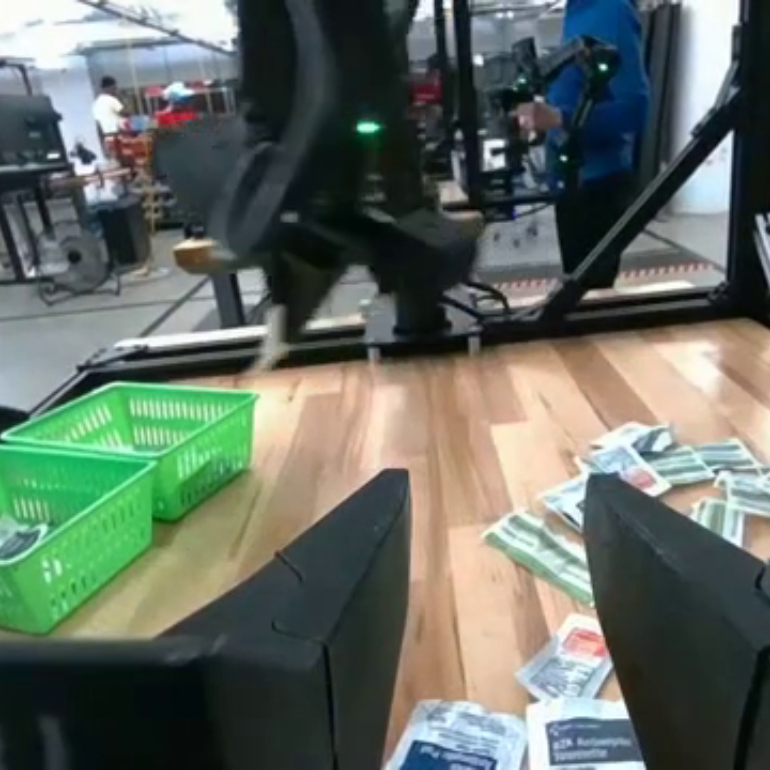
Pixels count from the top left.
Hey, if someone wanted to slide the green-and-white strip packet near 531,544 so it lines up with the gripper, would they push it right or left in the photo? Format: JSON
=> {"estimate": "left"}
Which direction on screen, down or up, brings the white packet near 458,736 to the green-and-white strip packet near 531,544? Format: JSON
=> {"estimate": "up"}
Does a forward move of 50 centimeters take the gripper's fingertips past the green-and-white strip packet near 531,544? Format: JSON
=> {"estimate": true}
